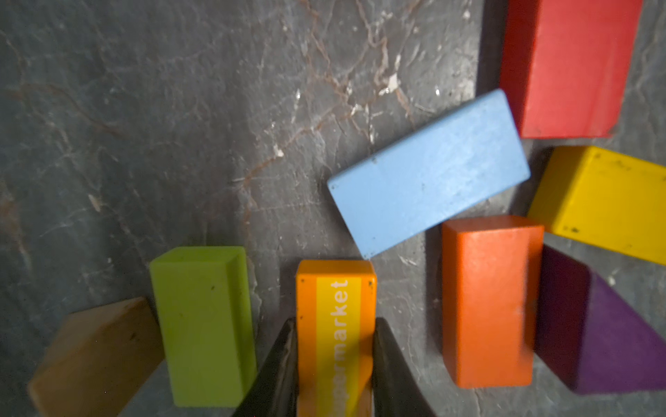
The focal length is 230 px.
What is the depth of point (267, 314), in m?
0.104
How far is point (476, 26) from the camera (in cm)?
8.1
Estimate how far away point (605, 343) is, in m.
0.071
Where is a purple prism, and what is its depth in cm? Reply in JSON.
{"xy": [597, 345], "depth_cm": 7.1}
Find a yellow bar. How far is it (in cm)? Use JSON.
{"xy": [600, 198], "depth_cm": 7.5}
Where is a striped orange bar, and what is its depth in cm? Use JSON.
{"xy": [336, 294], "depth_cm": 8.2}
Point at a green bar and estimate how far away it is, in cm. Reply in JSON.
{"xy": [197, 275], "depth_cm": 8.5}
